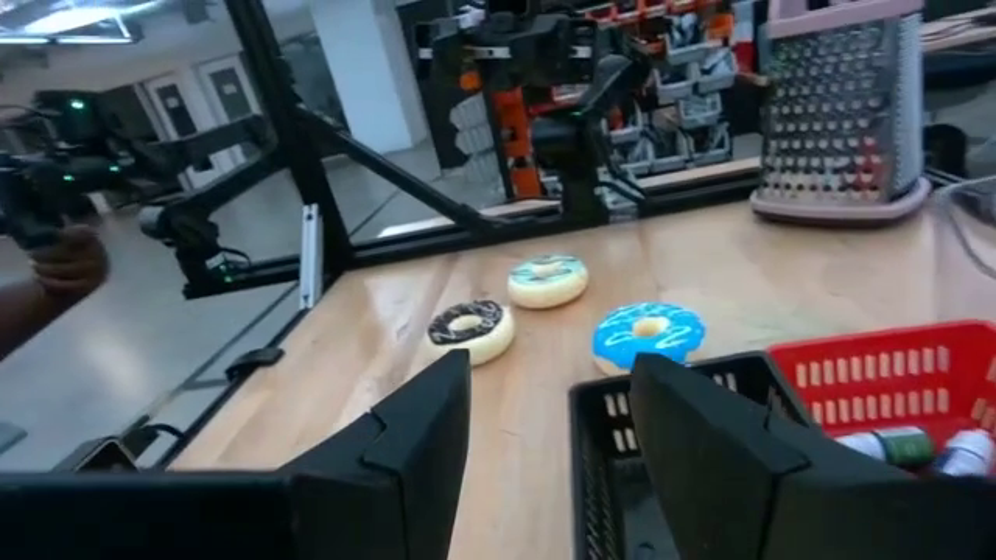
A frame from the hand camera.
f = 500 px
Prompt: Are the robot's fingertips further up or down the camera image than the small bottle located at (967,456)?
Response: up

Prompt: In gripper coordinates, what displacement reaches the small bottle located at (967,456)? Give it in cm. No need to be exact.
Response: right by 21 cm, down by 10 cm and forward by 10 cm

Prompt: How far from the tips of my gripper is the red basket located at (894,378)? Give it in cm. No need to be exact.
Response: 27 cm

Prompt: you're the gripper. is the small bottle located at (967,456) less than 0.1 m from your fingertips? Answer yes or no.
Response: no

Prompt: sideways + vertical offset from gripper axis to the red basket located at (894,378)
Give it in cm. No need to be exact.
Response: right by 21 cm and down by 9 cm

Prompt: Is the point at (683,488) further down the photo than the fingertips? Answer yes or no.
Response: yes

